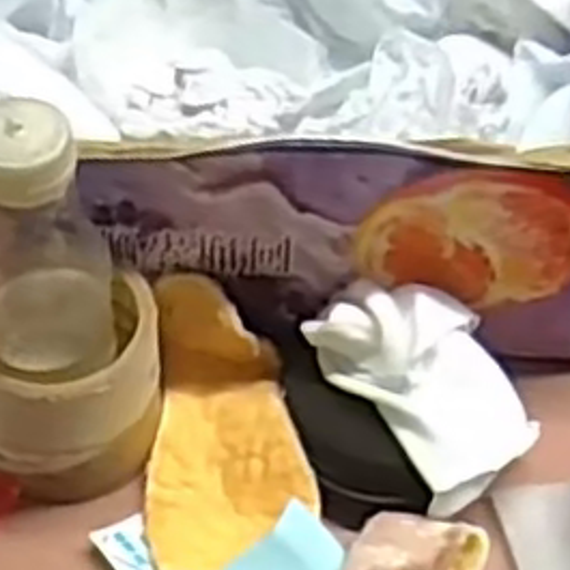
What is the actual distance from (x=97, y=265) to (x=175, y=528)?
0.125m

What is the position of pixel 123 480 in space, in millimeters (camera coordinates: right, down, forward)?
(-74, 90, 603)

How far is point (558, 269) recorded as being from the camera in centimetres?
61.1

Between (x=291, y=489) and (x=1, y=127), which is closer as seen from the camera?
(x=1, y=127)

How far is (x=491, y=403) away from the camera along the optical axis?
0.597m

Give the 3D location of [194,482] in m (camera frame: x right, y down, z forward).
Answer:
(-0.041, 0.091, 0.607)

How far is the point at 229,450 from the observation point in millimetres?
607

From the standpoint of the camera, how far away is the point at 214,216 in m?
0.591

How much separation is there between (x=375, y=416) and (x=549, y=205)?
118 millimetres

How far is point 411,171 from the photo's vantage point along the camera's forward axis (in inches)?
22.37

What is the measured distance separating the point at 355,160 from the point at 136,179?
93 mm

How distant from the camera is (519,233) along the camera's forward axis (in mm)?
595

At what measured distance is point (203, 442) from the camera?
2.015ft

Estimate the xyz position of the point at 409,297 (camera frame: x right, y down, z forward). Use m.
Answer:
(0.054, 0.006, 0.596)

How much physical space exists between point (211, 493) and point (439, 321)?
12.8 centimetres

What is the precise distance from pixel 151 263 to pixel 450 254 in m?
0.134

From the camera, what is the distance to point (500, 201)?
578mm

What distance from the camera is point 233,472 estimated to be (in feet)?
1.972

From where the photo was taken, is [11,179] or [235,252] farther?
[235,252]

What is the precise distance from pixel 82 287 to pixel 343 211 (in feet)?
0.385
